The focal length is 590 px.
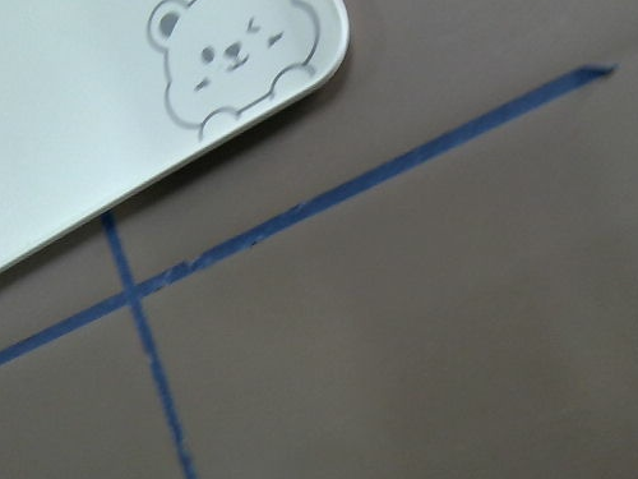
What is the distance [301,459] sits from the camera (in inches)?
14.01

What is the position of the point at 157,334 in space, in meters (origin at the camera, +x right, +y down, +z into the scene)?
(-0.107, 0.063, 0.395)

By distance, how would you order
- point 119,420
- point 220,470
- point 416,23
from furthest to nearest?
1. point 119,420
2. point 220,470
3. point 416,23

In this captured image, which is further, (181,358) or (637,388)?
(181,358)

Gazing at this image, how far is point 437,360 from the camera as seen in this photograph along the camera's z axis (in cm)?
33.1

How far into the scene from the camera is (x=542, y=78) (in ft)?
1.048

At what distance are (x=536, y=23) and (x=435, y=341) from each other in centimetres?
18.4

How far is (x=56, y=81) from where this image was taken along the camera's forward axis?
1.417ft

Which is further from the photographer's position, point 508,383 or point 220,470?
point 220,470

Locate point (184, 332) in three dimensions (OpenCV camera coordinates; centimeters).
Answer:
(-8.8, 6.1, 38.8)

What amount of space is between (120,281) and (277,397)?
0.136 metres

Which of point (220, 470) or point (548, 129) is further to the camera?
point (220, 470)

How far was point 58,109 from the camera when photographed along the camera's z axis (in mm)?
430

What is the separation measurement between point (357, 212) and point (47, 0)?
11.03 inches

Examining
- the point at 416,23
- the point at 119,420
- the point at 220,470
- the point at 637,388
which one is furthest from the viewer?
the point at 119,420

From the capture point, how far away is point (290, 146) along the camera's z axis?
0.369 metres

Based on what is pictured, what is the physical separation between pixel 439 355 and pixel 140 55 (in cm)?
27.7

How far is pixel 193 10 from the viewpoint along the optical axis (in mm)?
395

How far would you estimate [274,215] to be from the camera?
0.370m

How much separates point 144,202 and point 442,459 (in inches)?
9.86

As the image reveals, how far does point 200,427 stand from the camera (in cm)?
38.0

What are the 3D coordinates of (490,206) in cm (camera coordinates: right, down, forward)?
(9.6, -1.8, 32.6)

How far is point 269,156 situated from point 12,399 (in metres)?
0.263
